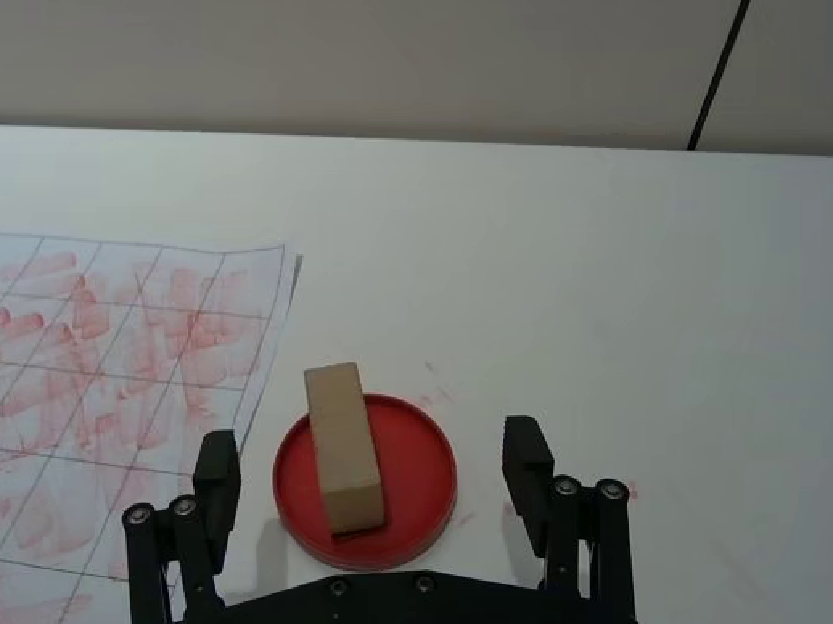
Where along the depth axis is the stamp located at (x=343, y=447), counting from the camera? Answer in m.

about 0.202 m

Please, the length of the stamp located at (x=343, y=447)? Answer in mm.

about 56 mm

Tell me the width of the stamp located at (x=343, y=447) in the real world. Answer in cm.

about 1.8 cm

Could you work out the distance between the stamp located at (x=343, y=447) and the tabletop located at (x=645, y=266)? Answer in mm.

about 177 mm

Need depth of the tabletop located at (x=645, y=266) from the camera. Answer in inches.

about 11.5 in

